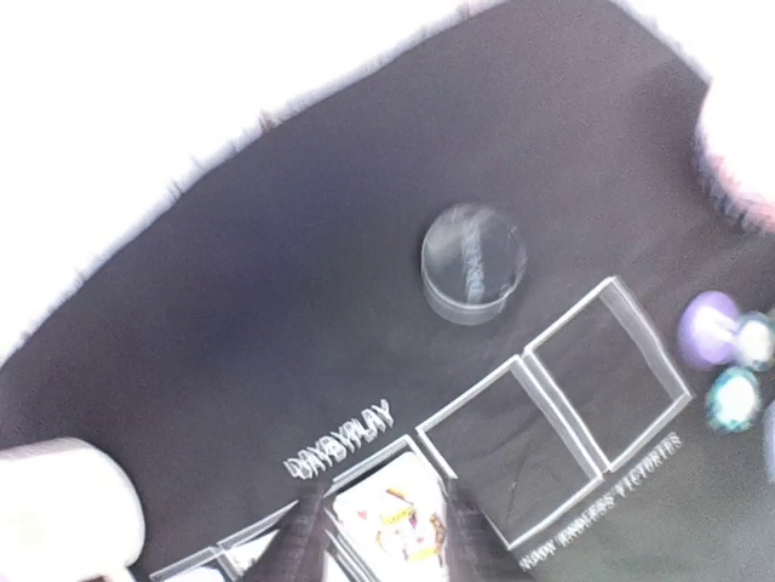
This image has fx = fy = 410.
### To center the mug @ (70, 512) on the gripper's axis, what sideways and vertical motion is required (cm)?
Go 19.4 cm to the left and 11.5 cm down.

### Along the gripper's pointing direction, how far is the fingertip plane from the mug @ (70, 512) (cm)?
Roughly 3.7 cm ahead of the tips.

